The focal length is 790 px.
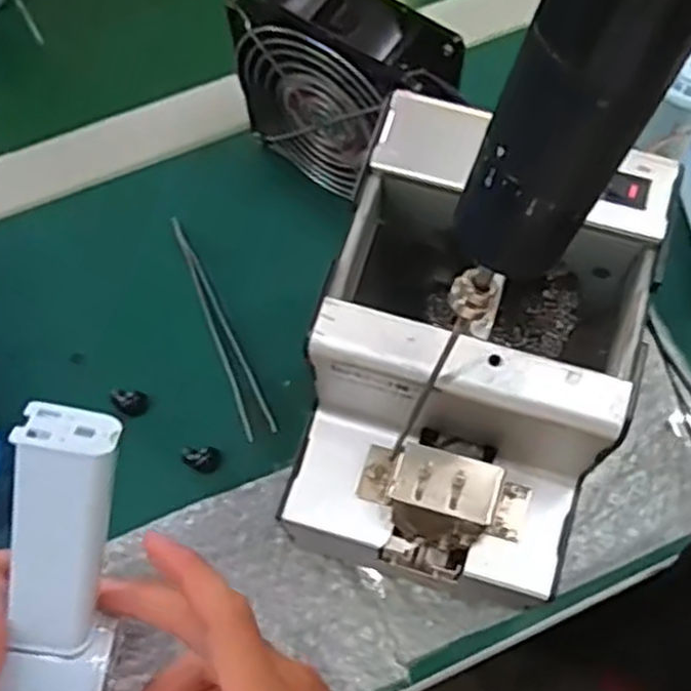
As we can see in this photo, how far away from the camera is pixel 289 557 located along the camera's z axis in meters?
0.402

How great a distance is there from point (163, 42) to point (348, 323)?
59.5 cm

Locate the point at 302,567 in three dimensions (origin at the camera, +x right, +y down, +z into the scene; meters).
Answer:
(-0.022, 0.118, 0.404)

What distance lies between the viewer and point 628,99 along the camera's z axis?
18.5cm

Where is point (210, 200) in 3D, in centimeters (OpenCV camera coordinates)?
(-8.0, -8.4, 49.3)

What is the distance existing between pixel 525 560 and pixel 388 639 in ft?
0.334

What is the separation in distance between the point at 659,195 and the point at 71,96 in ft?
1.853

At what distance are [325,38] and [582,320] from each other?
0.594 feet

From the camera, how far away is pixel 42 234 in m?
0.494

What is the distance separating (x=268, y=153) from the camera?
510mm

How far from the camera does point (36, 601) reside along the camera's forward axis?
291mm

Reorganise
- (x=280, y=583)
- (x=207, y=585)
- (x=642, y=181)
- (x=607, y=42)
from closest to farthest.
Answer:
(x=607, y=42), (x=207, y=585), (x=642, y=181), (x=280, y=583)

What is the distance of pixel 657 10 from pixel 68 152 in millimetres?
425

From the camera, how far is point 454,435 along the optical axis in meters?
0.351

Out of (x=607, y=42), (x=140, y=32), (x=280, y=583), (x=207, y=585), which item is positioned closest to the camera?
(x=607, y=42)

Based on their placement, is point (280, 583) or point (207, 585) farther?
point (280, 583)

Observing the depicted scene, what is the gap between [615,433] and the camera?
28.4 centimetres

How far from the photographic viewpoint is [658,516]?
0.408m

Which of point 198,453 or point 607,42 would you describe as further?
point 198,453

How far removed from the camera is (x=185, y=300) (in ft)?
1.528

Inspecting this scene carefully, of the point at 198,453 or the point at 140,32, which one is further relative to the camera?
the point at 140,32

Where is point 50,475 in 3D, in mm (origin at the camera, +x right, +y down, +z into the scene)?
(-101, 46, 273)

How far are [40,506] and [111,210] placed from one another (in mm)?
260
